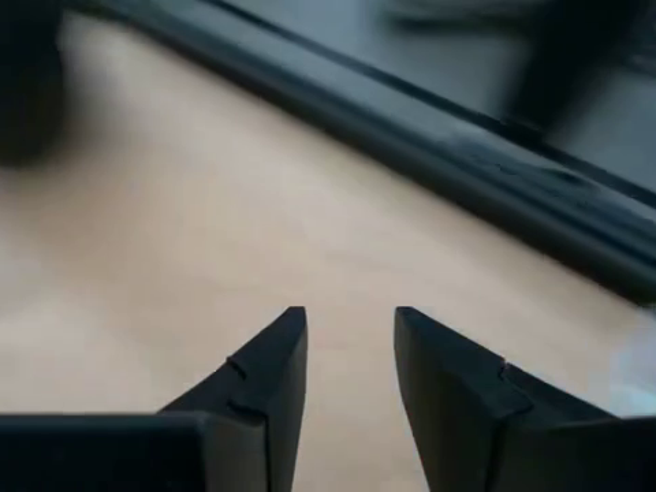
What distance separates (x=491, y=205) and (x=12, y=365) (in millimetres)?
236

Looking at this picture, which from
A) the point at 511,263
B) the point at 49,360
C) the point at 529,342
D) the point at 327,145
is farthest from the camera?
the point at 327,145

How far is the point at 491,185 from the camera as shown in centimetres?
23.9

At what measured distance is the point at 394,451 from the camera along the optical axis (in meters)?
0.171

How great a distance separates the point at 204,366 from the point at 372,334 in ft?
0.244

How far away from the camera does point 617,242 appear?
0.223 m

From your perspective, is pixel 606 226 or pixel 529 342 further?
pixel 606 226

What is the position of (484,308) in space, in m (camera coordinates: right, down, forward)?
(0.072, 0.029, 0.211)

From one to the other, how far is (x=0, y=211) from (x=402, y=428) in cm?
22.5

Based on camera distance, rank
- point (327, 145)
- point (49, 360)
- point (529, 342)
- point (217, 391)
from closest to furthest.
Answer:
point (217, 391), point (49, 360), point (529, 342), point (327, 145)

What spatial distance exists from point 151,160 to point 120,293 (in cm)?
8.7

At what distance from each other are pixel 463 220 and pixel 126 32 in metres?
0.279

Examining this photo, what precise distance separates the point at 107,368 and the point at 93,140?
0.145 metres

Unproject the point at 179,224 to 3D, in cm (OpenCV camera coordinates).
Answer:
(-7.7, -1.1, 22.5)

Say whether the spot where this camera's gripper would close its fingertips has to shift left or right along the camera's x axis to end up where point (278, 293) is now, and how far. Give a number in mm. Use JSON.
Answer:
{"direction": "left", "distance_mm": 27}

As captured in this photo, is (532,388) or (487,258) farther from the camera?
(487,258)

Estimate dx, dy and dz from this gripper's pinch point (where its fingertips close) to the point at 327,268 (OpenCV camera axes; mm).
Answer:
(-5, -8, 107)

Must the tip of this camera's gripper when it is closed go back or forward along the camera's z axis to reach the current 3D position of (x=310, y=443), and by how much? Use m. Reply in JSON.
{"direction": "forward", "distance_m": 0.061}

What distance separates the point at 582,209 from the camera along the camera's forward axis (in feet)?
0.806

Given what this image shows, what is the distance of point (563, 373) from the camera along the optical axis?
19.5cm

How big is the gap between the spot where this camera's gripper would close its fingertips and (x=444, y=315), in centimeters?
11.0

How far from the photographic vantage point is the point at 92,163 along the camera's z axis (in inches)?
9.63

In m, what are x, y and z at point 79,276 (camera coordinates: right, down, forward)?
(-0.118, 0.015, 0.204)

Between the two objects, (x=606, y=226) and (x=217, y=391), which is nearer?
(x=217, y=391)

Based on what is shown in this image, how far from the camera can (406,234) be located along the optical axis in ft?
0.761

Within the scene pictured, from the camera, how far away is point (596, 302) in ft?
0.710

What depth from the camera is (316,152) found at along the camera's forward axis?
0.262 meters
